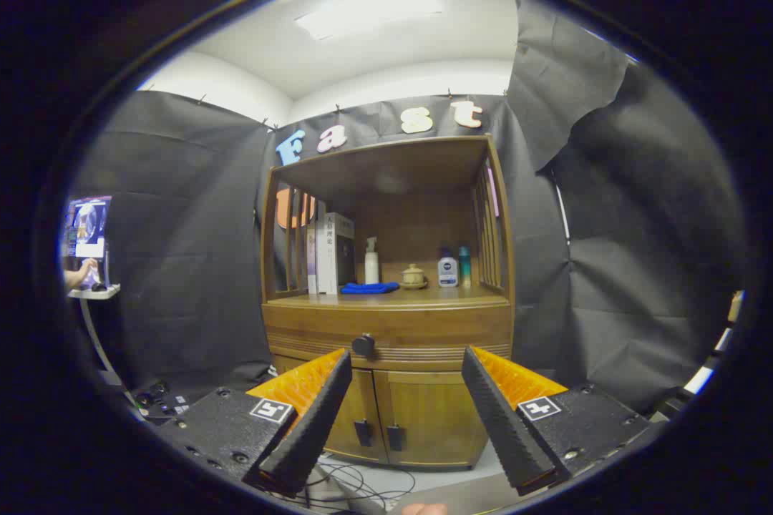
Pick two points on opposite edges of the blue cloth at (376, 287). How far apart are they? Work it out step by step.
Real size ~ 18.9 cm
Endpoints: (341, 289), (398, 287)
Size in pixels = sqrt((398 - 341)**2 + (289 - 287)**2) = 57 px
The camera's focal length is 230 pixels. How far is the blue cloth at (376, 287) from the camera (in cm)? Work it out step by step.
Distance from the camera = focal length * real size / size in pixels = 230 * 18.9 / 57 = 76.3 cm
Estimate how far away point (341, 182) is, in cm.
67.9
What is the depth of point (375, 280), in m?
0.833
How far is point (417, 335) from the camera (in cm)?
40.3
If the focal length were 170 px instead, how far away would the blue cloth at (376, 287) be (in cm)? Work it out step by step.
Distance from the camera = focal length * real size / size in pixels = 170 * 18.9 / 57 = 56.4 cm
